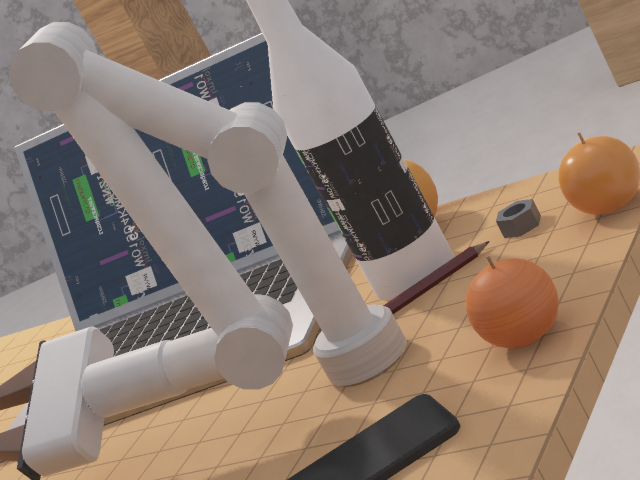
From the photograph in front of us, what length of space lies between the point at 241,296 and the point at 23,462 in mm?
223

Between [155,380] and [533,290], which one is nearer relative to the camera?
[533,290]

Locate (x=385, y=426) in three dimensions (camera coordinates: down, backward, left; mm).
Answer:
(130, -1050, -46)

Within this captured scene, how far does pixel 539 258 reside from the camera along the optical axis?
1.194 m

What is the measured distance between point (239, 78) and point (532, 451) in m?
0.655

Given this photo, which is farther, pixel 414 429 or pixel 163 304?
pixel 163 304

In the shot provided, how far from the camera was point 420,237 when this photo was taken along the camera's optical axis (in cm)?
124.9

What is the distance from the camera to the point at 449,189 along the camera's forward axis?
12.245ft

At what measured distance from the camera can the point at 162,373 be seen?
3.732 ft

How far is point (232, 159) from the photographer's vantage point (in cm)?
109.0

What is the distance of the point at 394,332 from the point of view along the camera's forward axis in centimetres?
115.2

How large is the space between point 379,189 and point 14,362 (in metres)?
0.585

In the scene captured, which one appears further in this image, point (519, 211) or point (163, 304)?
point (163, 304)

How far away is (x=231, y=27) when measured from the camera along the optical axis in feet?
14.730

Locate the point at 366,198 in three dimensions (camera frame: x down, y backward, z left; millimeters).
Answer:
(-34, -1229, -38)

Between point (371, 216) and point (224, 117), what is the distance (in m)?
0.190

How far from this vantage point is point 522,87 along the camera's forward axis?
13.683 feet
